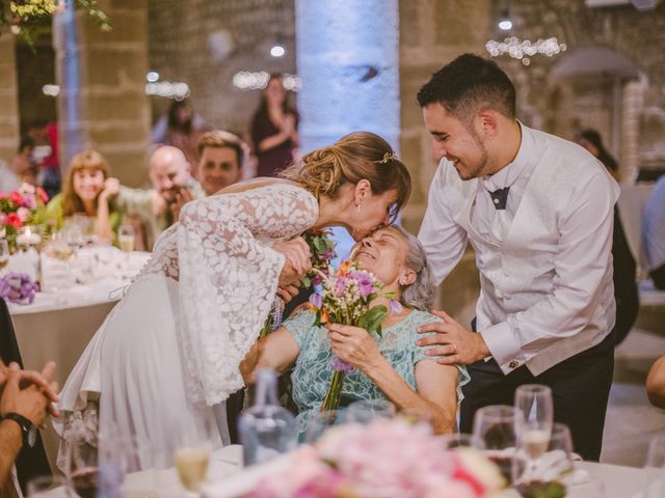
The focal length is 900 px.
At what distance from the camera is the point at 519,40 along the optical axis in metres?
12.0

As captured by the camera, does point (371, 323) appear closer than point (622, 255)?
Yes

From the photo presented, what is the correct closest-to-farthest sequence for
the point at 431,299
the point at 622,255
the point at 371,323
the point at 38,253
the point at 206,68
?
the point at 371,323 → the point at 431,299 → the point at 38,253 → the point at 622,255 → the point at 206,68

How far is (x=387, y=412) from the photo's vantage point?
4.65ft

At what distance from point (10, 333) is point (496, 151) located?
5.18 ft

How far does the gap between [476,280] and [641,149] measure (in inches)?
365

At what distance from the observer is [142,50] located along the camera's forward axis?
7461 millimetres

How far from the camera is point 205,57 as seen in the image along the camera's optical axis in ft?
41.6

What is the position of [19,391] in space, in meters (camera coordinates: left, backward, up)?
(0.73, -2.08, -0.33)

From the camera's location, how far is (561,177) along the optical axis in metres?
2.83

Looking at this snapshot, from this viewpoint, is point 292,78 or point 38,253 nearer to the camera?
point 38,253

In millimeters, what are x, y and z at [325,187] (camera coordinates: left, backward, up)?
(19, -2580, 178)

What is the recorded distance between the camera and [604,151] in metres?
7.17

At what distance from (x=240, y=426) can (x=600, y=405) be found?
1944mm

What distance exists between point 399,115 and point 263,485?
10.6ft

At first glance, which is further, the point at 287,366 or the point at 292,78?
the point at 292,78

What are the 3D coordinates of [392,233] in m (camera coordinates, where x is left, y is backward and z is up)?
(-0.18, -2.64, 0.04)

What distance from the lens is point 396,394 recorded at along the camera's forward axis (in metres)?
2.30

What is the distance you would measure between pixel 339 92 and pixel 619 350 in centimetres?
339

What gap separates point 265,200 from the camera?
2320mm

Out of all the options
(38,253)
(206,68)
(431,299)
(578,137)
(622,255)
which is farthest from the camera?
(206,68)

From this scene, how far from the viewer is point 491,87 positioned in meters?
2.83

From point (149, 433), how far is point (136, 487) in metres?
0.96
